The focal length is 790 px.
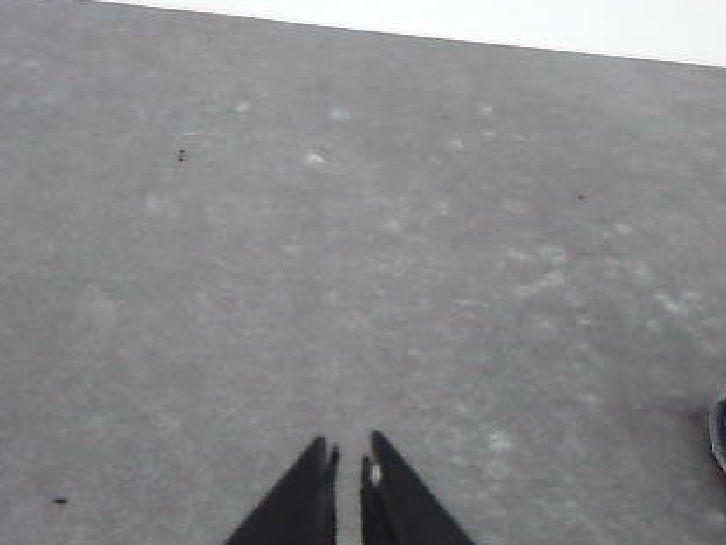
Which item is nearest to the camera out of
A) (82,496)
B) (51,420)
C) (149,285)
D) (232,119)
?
(82,496)

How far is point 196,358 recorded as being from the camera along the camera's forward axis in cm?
31.2

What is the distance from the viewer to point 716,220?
479 mm

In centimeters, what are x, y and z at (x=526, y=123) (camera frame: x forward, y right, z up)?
(57.3, 11.7, 10.8)

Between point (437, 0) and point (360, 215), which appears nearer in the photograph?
point (360, 215)

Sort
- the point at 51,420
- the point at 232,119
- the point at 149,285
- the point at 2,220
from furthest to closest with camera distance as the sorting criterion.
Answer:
the point at 232,119
the point at 2,220
the point at 149,285
the point at 51,420

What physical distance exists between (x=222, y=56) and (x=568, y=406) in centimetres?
40.8

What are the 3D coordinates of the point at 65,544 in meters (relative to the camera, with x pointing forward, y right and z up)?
(0.235, -0.088, -0.081)

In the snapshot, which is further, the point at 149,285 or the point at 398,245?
the point at 398,245

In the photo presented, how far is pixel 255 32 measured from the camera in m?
0.67

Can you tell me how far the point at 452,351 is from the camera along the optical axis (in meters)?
0.34

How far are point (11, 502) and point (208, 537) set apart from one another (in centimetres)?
6.2

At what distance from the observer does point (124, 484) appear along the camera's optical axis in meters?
0.26

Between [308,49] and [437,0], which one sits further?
[437,0]

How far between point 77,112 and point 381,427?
1.008 ft

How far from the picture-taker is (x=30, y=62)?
544 millimetres

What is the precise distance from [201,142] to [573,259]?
0.745 feet

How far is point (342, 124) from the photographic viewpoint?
0.53 meters

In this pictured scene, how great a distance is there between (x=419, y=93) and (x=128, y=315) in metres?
0.34

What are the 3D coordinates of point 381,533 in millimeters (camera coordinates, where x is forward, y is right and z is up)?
(96, 2, -32)

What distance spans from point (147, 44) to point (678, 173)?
0.40 meters

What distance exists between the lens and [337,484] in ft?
0.35

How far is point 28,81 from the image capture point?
1.694 feet
